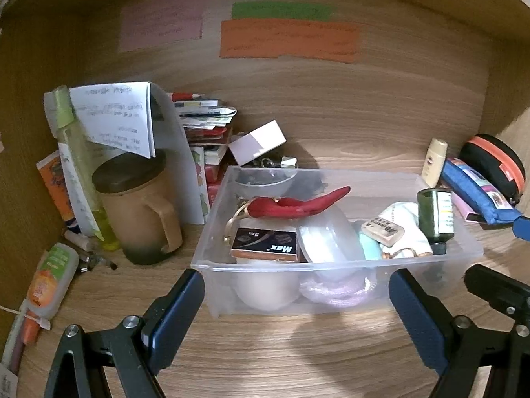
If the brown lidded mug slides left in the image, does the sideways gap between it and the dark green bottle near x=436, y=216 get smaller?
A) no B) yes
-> A
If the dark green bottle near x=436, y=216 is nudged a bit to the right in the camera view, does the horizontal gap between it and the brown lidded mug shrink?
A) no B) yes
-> A
